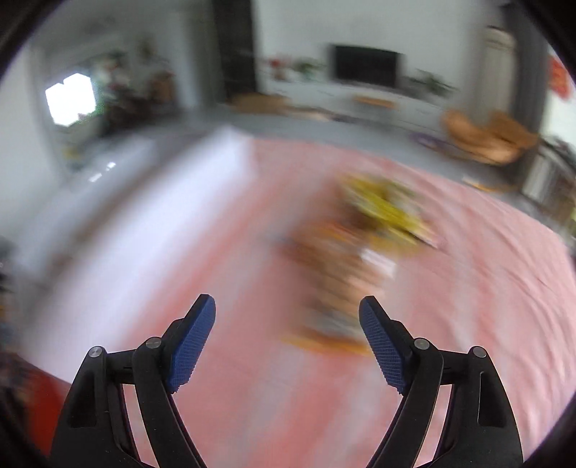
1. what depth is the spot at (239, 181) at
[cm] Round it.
41
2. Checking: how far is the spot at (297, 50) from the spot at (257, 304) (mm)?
3065
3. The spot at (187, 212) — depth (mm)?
328
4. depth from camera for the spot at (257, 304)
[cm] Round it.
23
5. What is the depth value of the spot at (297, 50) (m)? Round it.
2.05
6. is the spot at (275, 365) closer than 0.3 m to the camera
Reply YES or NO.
YES
